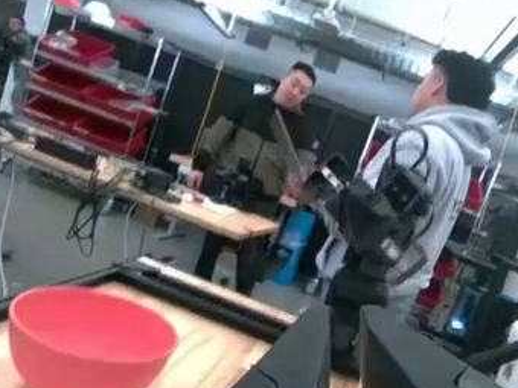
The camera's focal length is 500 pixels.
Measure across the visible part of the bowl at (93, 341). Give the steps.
Physical size ≈ 13.3 cm
Edge pixels: (8, 334), (167, 361)
Size in the image = √((167 − 8)² + (361 − 334)²) = 161 px
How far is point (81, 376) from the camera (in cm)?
40.2
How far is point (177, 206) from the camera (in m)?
2.09
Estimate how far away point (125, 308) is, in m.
0.51
